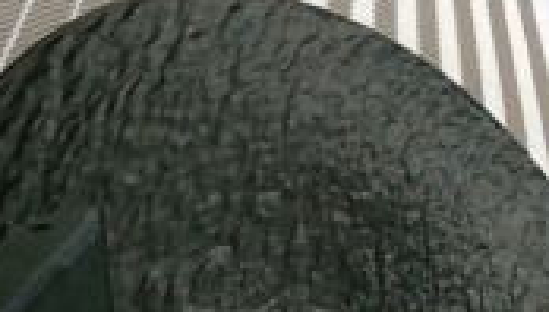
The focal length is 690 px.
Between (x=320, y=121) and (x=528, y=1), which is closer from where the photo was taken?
(x=320, y=121)

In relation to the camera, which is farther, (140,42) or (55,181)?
(140,42)

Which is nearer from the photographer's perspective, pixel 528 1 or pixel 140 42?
pixel 140 42

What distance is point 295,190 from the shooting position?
195 mm

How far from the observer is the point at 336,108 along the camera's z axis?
0.723 ft

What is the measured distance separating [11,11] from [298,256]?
0.350ft

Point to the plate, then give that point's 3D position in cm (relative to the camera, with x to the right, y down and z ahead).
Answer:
(298, 291), at (0.6, 3.6, 17.7)

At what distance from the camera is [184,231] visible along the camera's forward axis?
0.547 feet

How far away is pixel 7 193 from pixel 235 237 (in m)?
0.06

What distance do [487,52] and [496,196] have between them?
4.21 inches

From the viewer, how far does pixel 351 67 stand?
0.751ft

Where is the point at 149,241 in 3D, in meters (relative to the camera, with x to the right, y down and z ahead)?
(-0.029, 0.020, 0.160)

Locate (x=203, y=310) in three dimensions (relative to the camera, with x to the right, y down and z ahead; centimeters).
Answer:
(-1.6, 3.6, 15.9)

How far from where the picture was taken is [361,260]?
7.69 inches

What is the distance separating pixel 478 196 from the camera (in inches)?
9.08

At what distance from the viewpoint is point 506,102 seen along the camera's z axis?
0.984 ft

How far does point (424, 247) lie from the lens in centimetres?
21.1

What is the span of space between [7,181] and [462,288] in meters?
0.14
